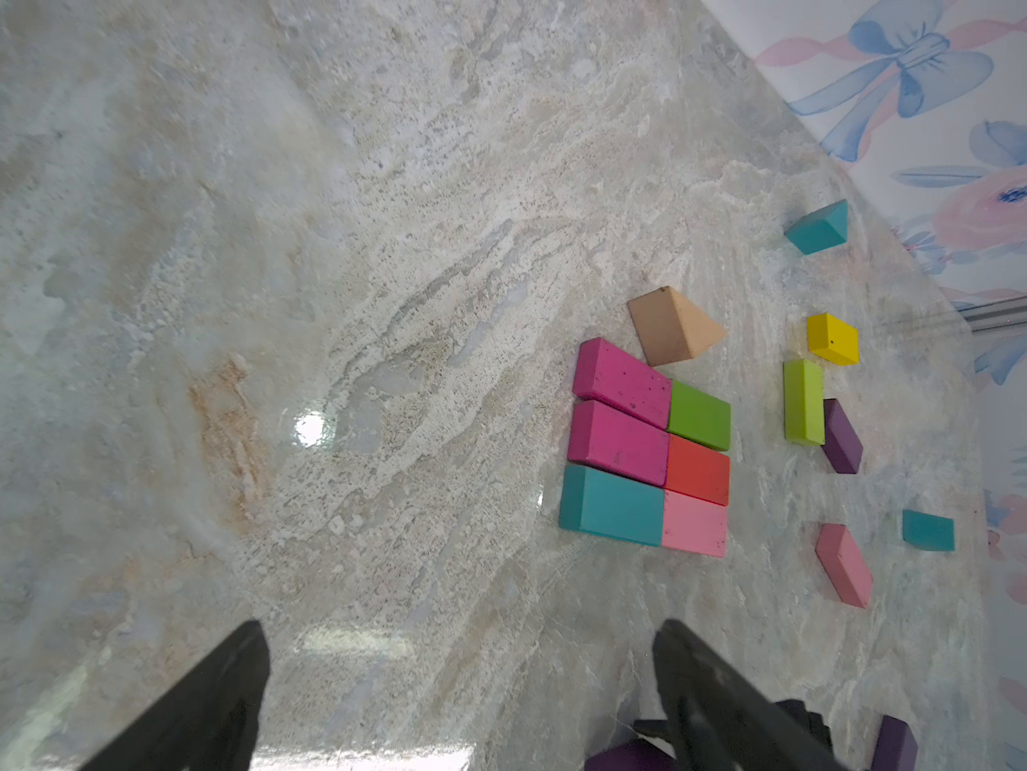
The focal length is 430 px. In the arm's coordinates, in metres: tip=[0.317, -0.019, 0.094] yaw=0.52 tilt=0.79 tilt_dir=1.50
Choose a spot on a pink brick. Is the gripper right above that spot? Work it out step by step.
Pink brick: pixel (616, 378)
Where the gripper would land: (360, 564)
Error right in the image ≈ 0.129 m
Error up in the image ≈ 0.078 m
Image right, in the arm's axes = (cos(yaw), sin(yaw)) = (cos(0.52), sin(0.52)) = (0.868, 0.497)
Image up, in the arm's axes = (-sin(yaw), cos(yaw)) = (-0.497, 0.868)
Move = error right × image right + error up × image up = 0.129 × (0.868, 0.497) + 0.078 × (-0.497, 0.868) = (0.073, 0.132) m
Goal = tip + move = (0.317, -0.019) + (0.073, 0.132) = (0.390, 0.113) m
Distance to move = √(0.073² + 0.132²) = 0.151 m
Lined up (within 0.02 m)? 0.151 ≥ 0.02, so no
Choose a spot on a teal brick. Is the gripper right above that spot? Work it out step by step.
Teal brick: pixel (612, 507)
Where the gripper would land: (360, 564)
Error right in the image ≈ 0.122 m
Error up in the image ≈ 0.016 m
Image right, in the arm's axes = (cos(yaw), sin(yaw)) = (cos(0.52), sin(0.52)) = (0.868, 0.497)
Image up, in the arm's axes = (-sin(yaw), cos(yaw)) = (-0.497, 0.868)
Move = error right × image right + error up × image up = 0.122 × (0.868, 0.497) + 0.016 × (-0.497, 0.868) = (0.098, 0.075) m
Goal = tip + move = (0.317, -0.019) + (0.098, 0.075) = (0.415, 0.056) m
Distance to move = √(0.098² + 0.075²) = 0.123 m
Lined up (within 0.02 m)? 0.123 ≥ 0.02, so no
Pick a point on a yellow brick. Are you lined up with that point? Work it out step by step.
Yellow brick: pixel (830, 335)
Where the gripper would land: (360, 564)
Error right in the image ≈ 0.394 m
Error up in the image ≈ 0.139 m
Image right, in the arm's axes = (cos(yaw), sin(yaw)) = (cos(0.52), sin(0.52)) = (0.868, 0.497)
Image up, in the arm's axes = (-sin(yaw), cos(yaw)) = (-0.497, 0.868)
Move = error right × image right + error up × image up = 0.394 × (0.868, 0.497) + 0.139 × (-0.497, 0.868) = (0.273, 0.316) m
Goal = tip + move = (0.317, -0.019) + (0.273, 0.316) = (0.590, 0.297) m
Distance to move = √(0.273² + 0.316²) = 0.418 m
Lined up (within 0.02 m)? 0.418 ≥ 0.02, so no
